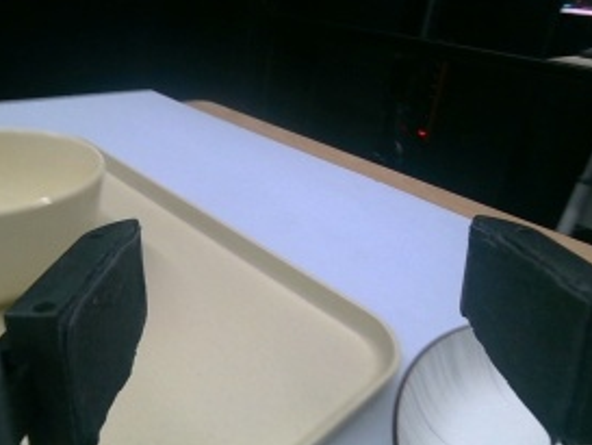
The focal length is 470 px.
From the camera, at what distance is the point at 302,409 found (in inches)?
7.81

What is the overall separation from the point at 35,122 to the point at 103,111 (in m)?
0.089

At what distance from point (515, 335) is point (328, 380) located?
0.142 m

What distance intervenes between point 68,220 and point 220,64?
4.439 ft

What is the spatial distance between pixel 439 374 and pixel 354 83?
1.551 meters

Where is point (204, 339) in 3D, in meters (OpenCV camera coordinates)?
(-0.045, 0.057, 0.228)

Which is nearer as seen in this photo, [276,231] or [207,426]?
[207,426]

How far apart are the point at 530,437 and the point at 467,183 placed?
172.8 centimetres

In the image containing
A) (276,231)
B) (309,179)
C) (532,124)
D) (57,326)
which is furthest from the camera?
(532,124)

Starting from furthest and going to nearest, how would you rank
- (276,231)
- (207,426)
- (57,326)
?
1. (276,231)
2. (207,426)
3. (57,326)

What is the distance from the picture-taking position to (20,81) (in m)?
1.040

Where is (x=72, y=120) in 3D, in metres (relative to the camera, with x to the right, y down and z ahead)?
(-0.252, -0.115, 0.512)

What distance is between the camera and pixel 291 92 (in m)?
1.589

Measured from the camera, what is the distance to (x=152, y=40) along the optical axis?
1.279 metres

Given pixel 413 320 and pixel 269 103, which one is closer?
pixel 413 320

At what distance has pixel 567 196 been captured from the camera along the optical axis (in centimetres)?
157.4

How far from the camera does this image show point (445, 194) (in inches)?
20.01

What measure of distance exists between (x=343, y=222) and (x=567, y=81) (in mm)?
864

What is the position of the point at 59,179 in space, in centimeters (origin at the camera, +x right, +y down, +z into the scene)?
(-14.6, -2.7, 28.0)

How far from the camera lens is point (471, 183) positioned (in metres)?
1.799

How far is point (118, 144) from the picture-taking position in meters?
0.467

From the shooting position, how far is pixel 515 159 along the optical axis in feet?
5.329

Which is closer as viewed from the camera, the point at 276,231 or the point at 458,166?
the point at 276,231
